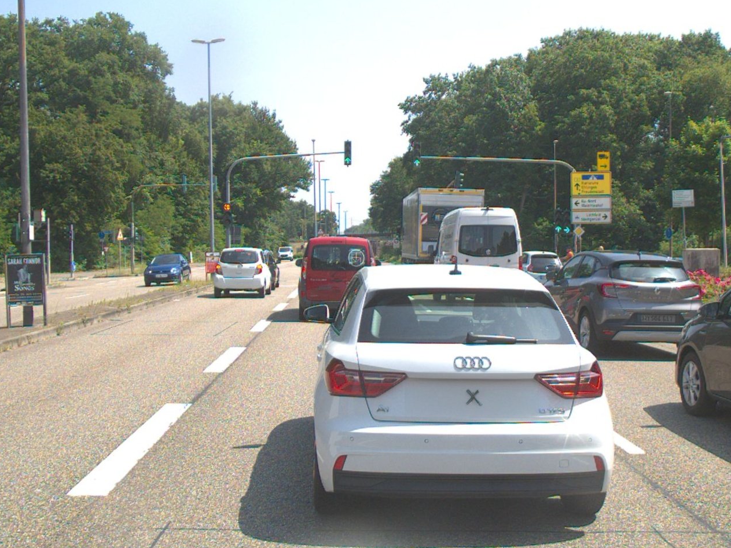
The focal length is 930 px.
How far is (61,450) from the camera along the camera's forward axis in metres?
7.14

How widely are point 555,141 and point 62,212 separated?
41252 millimetres

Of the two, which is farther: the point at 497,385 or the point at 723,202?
the point at 723,202

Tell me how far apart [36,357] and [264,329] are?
564 cm

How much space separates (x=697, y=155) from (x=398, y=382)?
147ft

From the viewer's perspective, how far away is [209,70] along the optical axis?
41421mm

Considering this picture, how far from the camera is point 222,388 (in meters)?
10.3

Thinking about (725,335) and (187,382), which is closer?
(725,335)

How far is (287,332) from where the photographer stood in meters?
17.4

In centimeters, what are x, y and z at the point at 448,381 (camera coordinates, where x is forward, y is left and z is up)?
(490, -43, -54)

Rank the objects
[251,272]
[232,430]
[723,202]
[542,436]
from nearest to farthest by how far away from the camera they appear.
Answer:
[542,436], [232,430], [251,272], [723,202]

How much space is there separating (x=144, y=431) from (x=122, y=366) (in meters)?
4.59

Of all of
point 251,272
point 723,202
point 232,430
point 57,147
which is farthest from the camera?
point 57,147

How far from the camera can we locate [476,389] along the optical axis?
488 centimetres

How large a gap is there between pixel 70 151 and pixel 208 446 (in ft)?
251

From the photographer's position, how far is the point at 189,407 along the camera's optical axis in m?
9.13

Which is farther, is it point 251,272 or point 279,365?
point 251,272

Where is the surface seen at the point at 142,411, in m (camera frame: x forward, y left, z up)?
(8.96, 2.12, -1.24)

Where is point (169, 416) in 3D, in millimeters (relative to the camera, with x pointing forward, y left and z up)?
(8565, 1789, -1238)

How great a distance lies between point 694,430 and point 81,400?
231 inches

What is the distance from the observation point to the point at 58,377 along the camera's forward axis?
36.9ft

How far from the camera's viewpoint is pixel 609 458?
16.1ft

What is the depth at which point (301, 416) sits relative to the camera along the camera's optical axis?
28.9 feet
